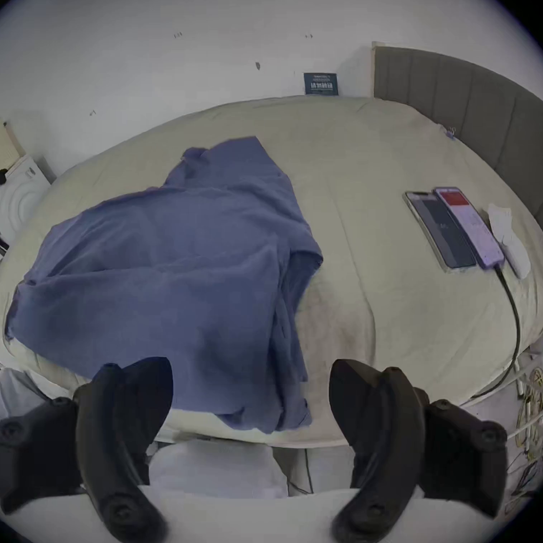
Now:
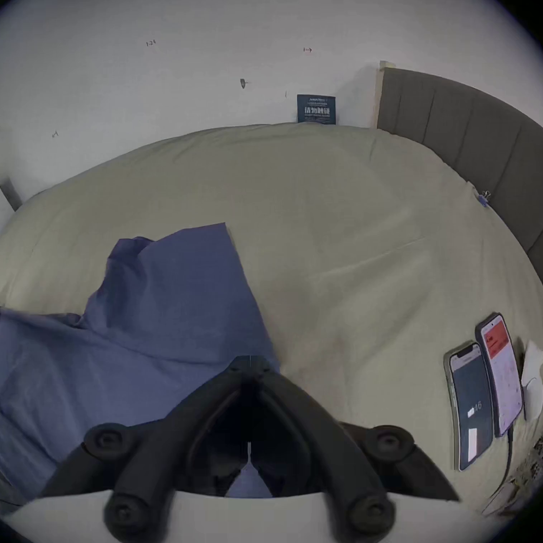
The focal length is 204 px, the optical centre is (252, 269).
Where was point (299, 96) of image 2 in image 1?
[305, 74]
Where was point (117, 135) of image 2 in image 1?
[151, 111]
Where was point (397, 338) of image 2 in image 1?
[362, 177]
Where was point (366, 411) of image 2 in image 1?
[346, 203]
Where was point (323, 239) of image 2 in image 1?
[314, 143]
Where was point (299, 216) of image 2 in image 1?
[300, 135]
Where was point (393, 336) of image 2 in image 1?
[359, 176]
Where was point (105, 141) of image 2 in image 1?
[140, 116]
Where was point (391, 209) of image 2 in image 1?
[363, 132]
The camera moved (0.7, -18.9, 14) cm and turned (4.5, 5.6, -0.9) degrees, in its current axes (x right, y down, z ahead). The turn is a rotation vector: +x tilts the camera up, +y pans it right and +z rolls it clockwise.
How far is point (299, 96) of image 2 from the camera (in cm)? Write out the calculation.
Same point in image 1: (305, 74)
Lens distortion: too large to triangulate
Depth ≈ 64.4 cm
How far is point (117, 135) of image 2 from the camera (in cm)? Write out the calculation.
Same point in image 1: (151, 111)
Lens distortion: too large to triangulate
Depth ≈ 67.4 cm
